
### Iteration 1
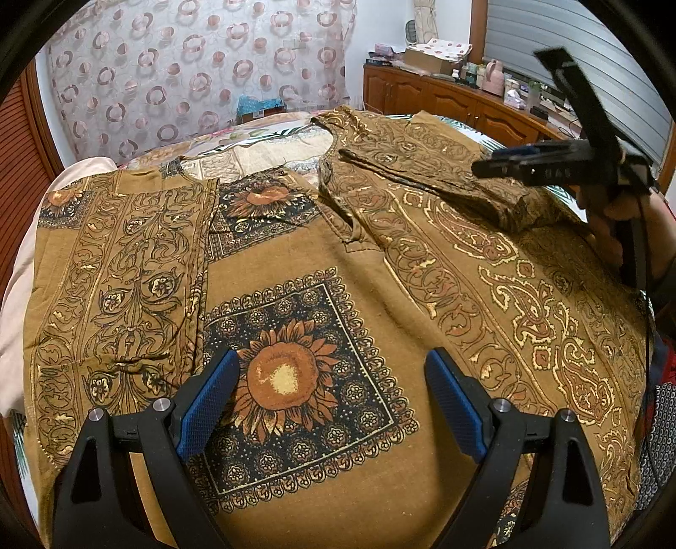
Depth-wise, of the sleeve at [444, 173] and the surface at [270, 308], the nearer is the surface at [270, 308].
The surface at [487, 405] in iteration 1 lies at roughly 2.8 in from the camera.
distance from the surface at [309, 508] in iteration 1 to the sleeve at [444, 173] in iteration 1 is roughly 10.3 in

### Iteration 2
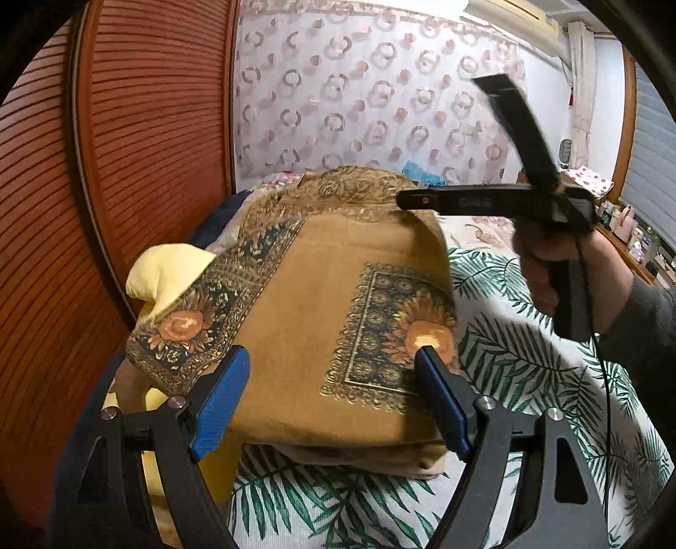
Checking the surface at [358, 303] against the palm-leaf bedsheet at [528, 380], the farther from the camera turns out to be the palm-leaf bedsheet at [528, 380].
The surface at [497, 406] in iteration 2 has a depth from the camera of 2.6 in.
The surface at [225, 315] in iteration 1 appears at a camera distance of 5.2 in.
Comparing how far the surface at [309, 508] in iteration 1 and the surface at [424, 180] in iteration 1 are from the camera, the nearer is the surface at [309, 508] in iteration 1.
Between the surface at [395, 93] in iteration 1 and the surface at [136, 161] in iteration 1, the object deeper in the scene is the surface at [395, 93] in iteration 1.
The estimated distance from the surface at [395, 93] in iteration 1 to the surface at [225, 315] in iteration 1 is 77.4 in.
